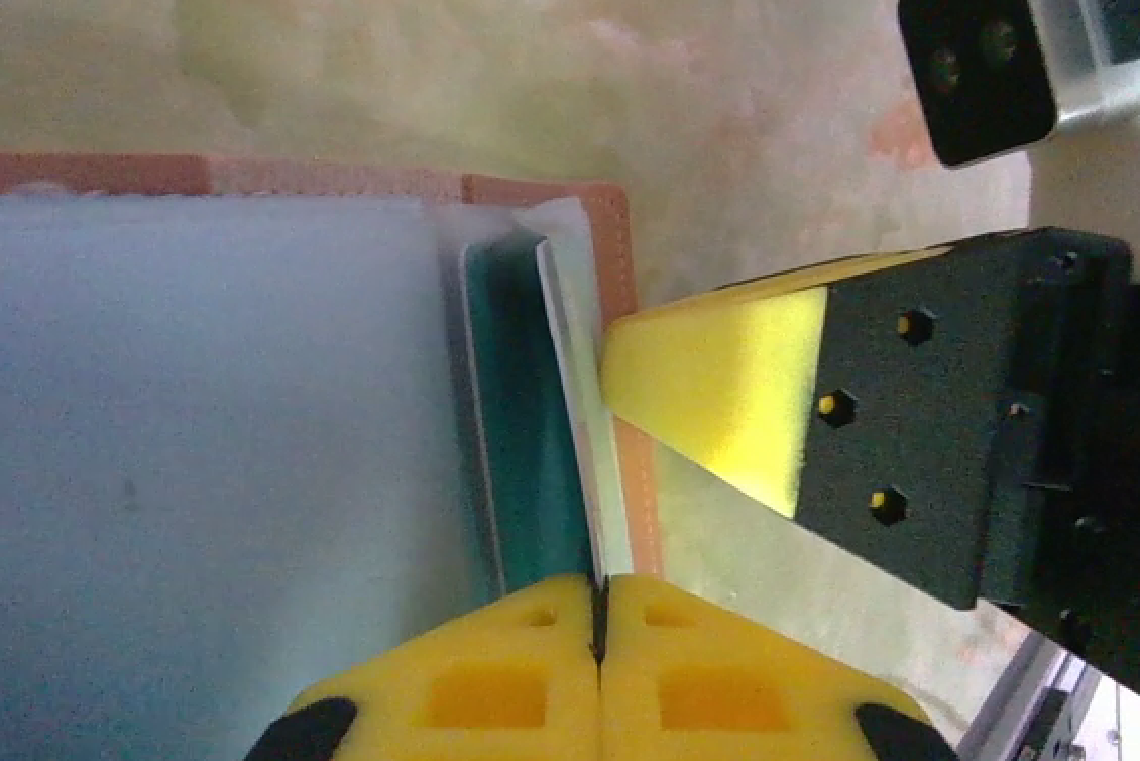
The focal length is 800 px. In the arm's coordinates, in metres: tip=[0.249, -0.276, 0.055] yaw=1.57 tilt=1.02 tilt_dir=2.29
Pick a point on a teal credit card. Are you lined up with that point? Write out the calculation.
Teal credit card: at (533, 469)
Spot straight below the gripper: (408, 531)
Gap right in the picture: about 0.021 m
Gap up in the picture: about 0.009 m
Picture right, in the arm's axes = (cos(yaw), sin(yaw)) = (cos(1.57), sin(1.57)) = (0.001, 1.000)
Picture up, in the arm's axes = (-sin(yaw), cos(yaw)) = (-1.000, 0.001)
Move = gap right * picture right + gap up * picture up = 0.021 * (0.001, 1.000) + 0.009 * (-1.000, 0.001) = (-0.009, 0.021) m
Target = tip + move = (0.249, -0.276) + (-0.009, 0.021) = (0.240, -0.255) m
Length of the move = sqrt((-0.009)^2 + 0.021^2) = 0.023 m
Lined up (within 0.02 m)? 0.023 >= 0.02, so no
